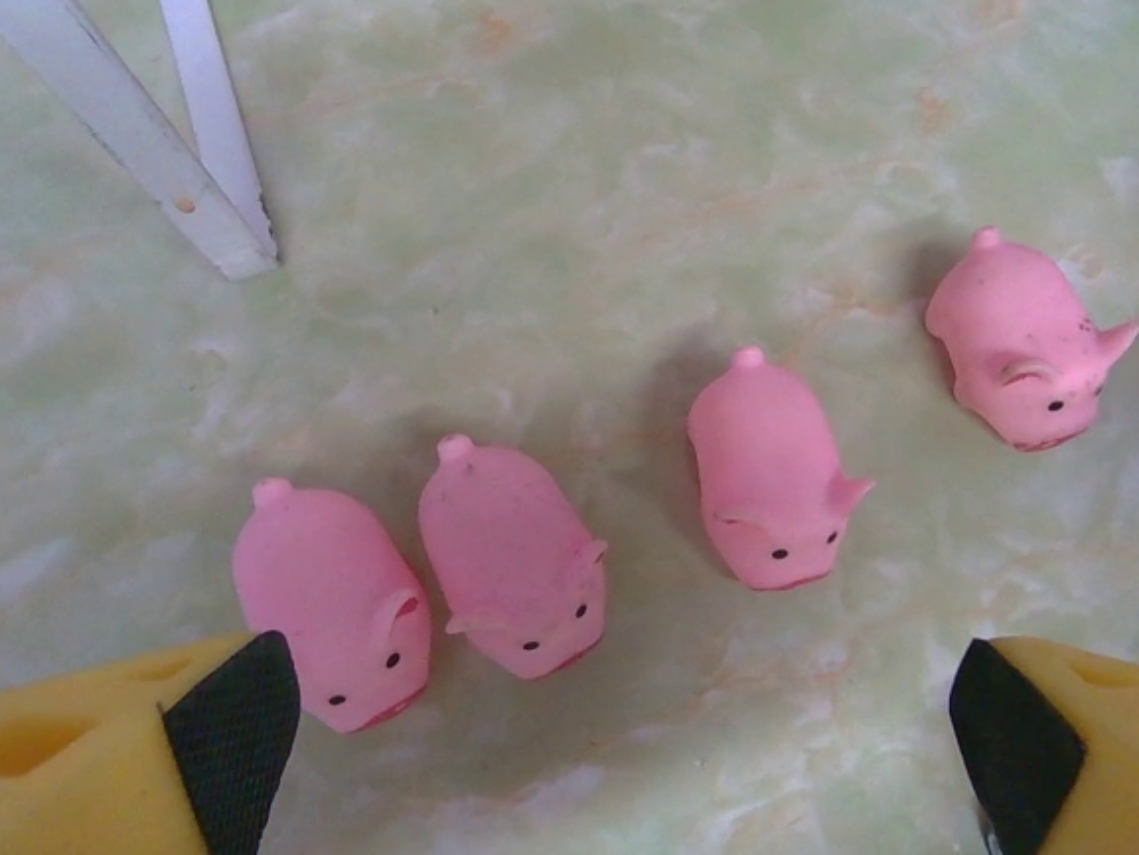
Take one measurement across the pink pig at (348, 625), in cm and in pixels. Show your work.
Actual size ≈ 5.1 cm
Edges: (256, 487), (404, 708)
Size in pixels = √((404 - 256)² + (708 - 487)²) = 266 px
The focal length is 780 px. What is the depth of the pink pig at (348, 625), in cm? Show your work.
Distance = focal length × actual size / size in pixels = 780 × 5.1 / 266 = 15.0 cm
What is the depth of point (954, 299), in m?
0.18
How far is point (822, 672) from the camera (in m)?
0.17
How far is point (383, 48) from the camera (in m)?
0.21
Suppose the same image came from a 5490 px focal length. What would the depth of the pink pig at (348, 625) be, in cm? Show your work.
Distance = focal length × actual size / size in pixels = 5490 × 5.1 / 266 = 105.3 cm
